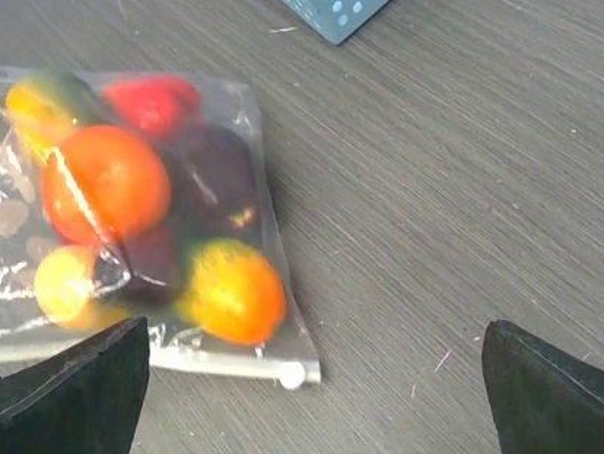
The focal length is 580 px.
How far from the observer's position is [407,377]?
35.4cm

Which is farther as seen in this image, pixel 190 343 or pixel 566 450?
pixel 190 343

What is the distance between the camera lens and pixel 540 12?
0.419 meters

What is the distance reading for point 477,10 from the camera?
43.9 centimetres

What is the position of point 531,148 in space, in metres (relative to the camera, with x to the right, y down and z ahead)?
(0.154, -0.053, 0.382)

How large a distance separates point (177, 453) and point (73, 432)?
313 millimetres

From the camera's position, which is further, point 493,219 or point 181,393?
point 181,393

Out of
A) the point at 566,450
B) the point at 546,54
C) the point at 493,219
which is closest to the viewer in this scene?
the point at 566,450

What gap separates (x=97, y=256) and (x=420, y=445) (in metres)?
0.224

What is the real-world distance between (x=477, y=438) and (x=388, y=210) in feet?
0.529

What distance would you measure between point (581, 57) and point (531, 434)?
0.356 meters

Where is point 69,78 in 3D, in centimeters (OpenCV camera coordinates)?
(-16.4, -10.5, 41.6)

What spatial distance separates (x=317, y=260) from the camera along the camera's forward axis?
0.408 m

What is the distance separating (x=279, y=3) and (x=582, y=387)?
0.484m

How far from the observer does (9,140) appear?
1.289ft

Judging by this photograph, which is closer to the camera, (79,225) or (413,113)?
(79,225)

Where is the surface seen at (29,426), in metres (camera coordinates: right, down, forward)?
(-0.043, 0.032, 0.089)

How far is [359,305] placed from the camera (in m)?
0.384

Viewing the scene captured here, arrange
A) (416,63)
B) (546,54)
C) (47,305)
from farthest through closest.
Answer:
1. (416,63)
2. (546,54)
3. (47,305)

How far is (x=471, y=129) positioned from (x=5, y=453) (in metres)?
0.374

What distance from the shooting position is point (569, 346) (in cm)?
32.7

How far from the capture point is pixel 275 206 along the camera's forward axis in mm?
438

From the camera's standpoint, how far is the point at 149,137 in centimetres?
39.1
